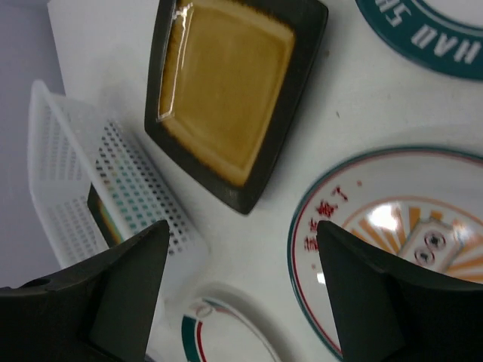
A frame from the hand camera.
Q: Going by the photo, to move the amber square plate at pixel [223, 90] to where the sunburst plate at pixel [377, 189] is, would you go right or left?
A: right
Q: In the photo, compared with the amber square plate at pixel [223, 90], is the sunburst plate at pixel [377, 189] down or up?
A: down
